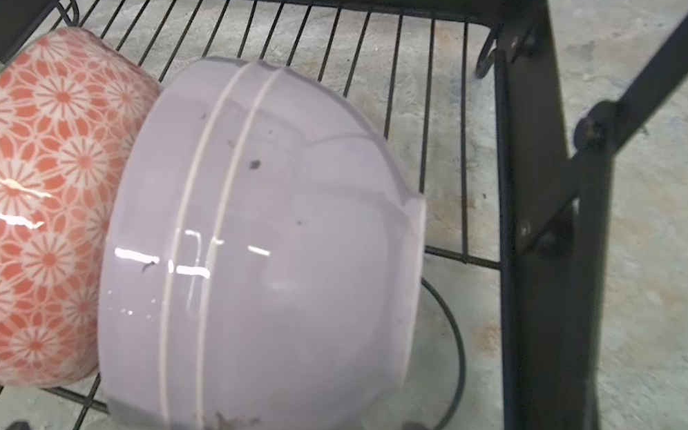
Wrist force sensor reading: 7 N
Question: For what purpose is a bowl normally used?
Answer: Holding or serving food

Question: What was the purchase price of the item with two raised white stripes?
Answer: The purchase price cannot be determined from the photo.

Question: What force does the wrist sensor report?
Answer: The wrist sensor reports a force of 7 N.

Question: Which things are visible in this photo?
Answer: Two bowls, a black wire rack and a mottled grey surface

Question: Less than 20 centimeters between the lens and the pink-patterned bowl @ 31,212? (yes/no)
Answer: yes

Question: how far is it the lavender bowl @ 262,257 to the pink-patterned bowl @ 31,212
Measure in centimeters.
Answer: 5.7

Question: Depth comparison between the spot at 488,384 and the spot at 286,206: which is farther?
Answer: spot at 488,384

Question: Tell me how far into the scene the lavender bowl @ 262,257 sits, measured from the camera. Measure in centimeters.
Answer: 9.5

